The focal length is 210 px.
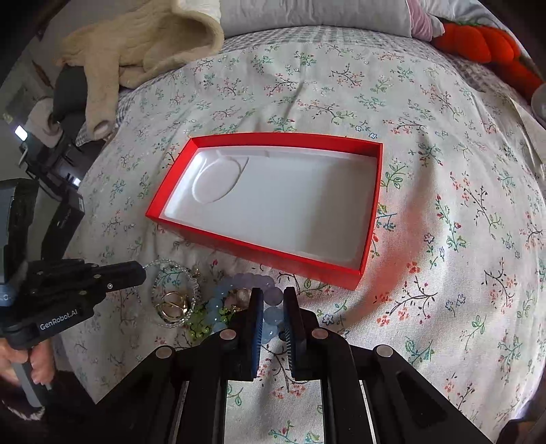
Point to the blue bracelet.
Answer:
[271, 316]

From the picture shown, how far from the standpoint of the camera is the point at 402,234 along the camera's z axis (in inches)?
5.92

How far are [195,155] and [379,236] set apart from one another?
18.9 cm

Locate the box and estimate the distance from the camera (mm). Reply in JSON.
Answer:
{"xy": [259, 253], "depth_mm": 126}

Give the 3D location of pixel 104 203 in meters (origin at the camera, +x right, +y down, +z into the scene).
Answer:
(-0.298, -0.066, 0.278)

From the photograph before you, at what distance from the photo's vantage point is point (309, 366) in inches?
2.64

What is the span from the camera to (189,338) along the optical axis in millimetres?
168

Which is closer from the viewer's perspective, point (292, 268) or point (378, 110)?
point (292, 268)

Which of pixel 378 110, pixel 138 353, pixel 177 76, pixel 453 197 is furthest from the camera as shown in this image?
pixel 177 76

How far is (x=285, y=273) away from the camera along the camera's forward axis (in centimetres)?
16.5

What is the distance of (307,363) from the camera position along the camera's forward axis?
0.222ft

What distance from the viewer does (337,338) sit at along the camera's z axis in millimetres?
75

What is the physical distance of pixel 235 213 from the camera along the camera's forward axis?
6.18 inches

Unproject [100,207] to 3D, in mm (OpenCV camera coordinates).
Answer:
(-311, -59, 279)

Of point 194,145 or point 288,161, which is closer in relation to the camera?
point 288,161

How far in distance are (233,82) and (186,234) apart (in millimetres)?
337

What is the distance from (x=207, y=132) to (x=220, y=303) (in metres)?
0.233

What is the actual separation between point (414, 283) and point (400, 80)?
31.4 cm

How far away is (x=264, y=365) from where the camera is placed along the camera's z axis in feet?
0.462
